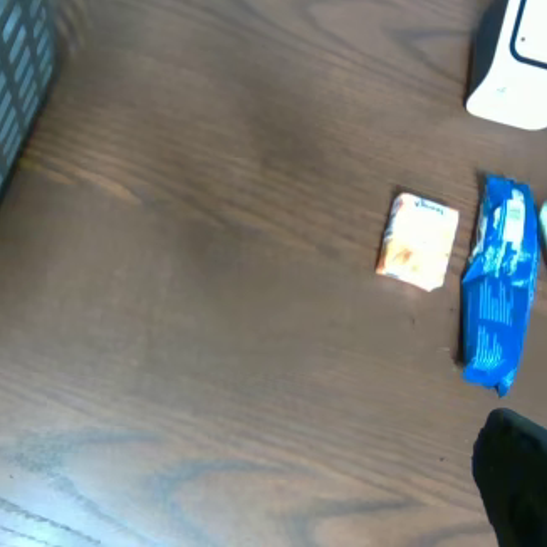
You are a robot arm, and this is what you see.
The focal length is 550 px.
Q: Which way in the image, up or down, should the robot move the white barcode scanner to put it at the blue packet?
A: down
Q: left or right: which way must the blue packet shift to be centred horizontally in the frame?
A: left
